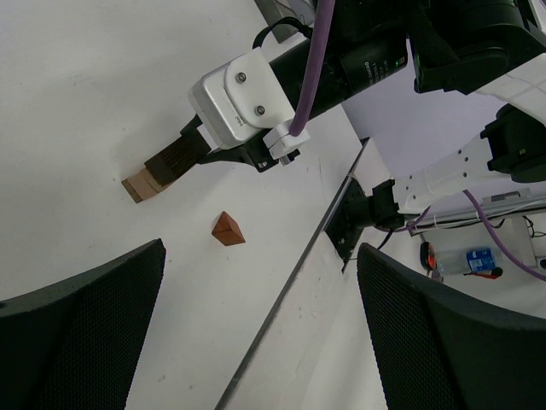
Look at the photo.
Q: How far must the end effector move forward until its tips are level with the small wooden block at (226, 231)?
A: 169 mm
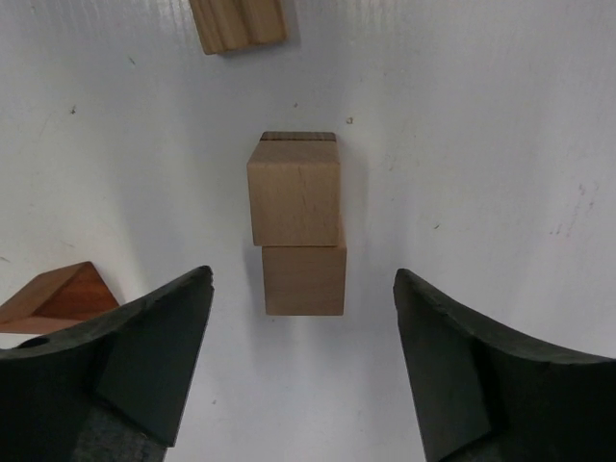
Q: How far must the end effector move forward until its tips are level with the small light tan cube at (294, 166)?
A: 11 mm
